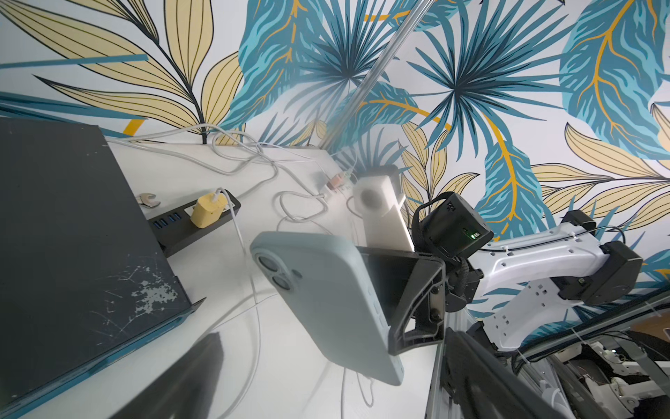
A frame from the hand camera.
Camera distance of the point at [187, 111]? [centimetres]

roughly 48.4 cm

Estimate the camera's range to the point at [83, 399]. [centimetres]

roughly 22.0 cm

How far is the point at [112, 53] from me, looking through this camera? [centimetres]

roughly 34.1 cm

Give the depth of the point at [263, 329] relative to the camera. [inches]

roughly 14.4 in

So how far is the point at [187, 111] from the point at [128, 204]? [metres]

roughly 0.261 m

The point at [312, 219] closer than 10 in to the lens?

nope

